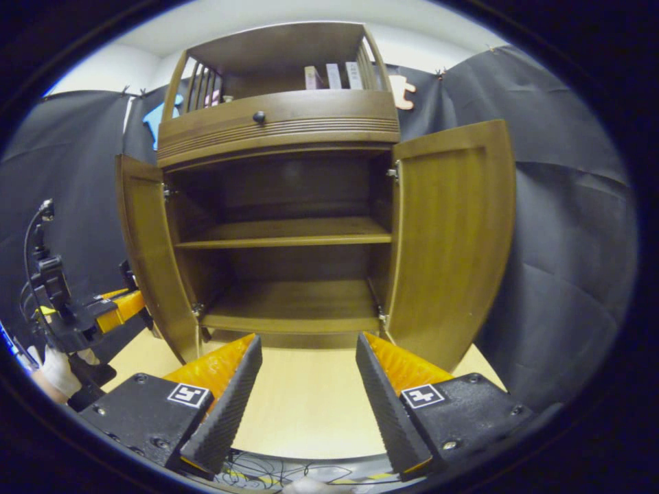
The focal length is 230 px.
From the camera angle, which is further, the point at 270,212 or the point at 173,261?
the point at 270,212

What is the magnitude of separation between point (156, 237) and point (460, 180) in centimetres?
57.2

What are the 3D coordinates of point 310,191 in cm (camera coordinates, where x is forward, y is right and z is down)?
(77.7, -6.6, -23.0)

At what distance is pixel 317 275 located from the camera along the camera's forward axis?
89.5 centimetres

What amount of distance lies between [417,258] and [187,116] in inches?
24.24

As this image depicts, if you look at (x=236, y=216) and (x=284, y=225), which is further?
(x=236, y=216)

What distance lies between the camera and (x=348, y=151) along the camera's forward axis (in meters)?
0.435

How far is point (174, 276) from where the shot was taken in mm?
443

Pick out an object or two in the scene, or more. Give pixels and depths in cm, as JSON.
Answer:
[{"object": "pale floor", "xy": [308, 412], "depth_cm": 36.4}, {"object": "shoe cabinet", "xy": [280, 127], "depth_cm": 37.9}]

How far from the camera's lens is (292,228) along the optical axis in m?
0.581

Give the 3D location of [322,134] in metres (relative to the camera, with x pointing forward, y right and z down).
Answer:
(0.386, -0.008, -0.257)

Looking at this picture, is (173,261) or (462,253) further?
(173,261)

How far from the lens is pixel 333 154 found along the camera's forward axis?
49.2 centimetres

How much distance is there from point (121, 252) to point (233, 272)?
2.054ft

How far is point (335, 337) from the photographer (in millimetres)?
653

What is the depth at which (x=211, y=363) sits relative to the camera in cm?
9.4

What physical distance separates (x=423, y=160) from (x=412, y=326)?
1.148 feet

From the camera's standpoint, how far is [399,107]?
32.67 inches
